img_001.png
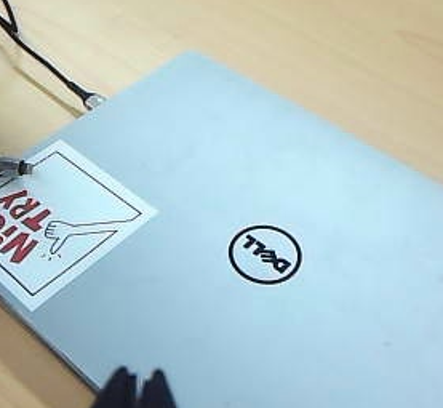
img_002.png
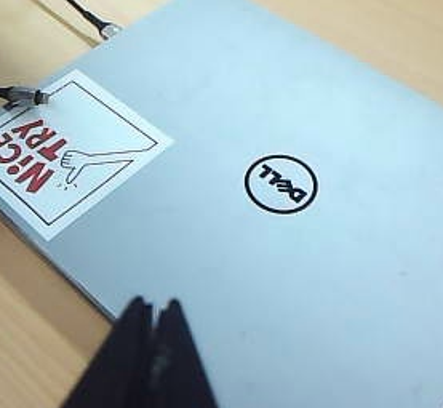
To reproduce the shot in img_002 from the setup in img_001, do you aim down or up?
Down

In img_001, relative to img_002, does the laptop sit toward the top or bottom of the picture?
Bottom

